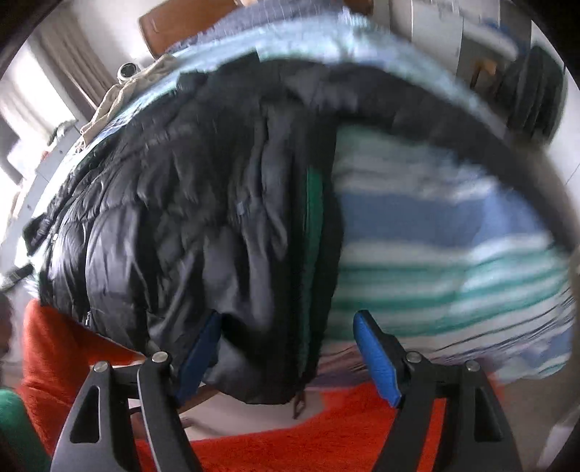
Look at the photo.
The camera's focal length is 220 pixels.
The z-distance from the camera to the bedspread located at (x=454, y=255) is 5.1 inches.
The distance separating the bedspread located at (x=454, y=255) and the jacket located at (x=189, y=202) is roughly 7.6 inches.
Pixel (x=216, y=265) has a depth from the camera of 4.6 inches.
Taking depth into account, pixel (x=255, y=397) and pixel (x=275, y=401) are 0.4 inches apart.
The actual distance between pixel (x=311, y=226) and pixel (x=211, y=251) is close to 2.3 inches.
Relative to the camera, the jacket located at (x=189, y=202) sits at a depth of 5.6 inches.
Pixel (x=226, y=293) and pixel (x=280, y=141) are 4.3 inches apart.
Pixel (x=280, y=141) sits 5.8 inches from the camera.
